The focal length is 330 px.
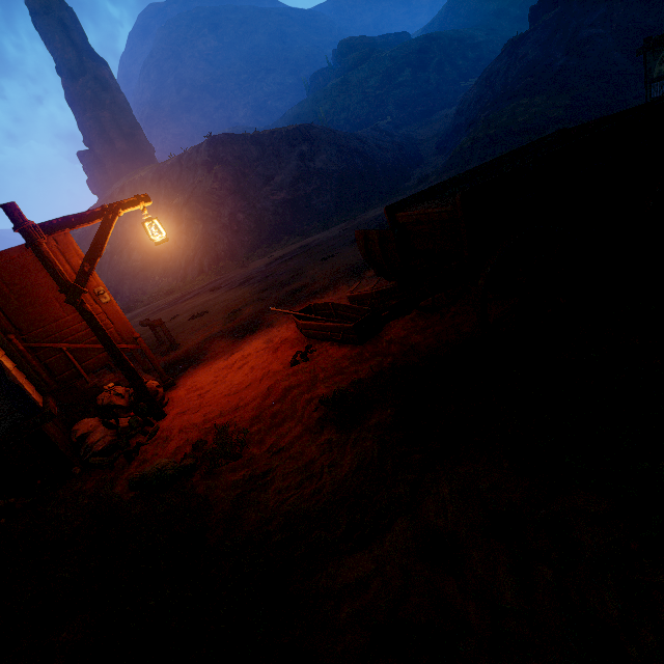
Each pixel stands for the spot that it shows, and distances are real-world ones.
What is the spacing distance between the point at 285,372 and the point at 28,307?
13.6 ft

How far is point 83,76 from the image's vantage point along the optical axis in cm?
5031

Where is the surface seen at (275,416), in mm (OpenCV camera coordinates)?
(-672, 1005, 3945)

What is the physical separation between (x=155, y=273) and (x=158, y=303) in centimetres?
1309

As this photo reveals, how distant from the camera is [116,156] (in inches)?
2046

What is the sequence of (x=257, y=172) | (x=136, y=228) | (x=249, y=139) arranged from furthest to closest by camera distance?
(x=136, y=228), (x=249, y=139), (x=257, y=172)

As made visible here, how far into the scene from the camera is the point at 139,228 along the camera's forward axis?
38938mm

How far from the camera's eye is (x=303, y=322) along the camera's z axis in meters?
5.65

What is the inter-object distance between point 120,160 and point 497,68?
53372 mm

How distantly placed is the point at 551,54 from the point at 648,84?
2367 cm

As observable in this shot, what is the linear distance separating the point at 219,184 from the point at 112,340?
3337 cm

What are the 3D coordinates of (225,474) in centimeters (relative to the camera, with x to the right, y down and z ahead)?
(-106, 142, 331)

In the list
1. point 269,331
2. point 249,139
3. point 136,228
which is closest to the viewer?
point 269,331

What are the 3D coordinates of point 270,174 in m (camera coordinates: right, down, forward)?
(-5.92, -15.08, 31.86)

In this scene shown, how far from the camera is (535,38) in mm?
25531

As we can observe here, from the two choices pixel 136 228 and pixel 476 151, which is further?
pixel 136 228

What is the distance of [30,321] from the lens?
17.0 ft

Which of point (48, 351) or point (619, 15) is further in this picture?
point (619, 15)

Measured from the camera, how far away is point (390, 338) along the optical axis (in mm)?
4590

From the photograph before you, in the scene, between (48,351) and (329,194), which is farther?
(329,194)

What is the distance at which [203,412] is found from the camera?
15.7 feet

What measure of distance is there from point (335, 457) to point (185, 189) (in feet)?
138

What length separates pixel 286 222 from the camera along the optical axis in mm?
30078
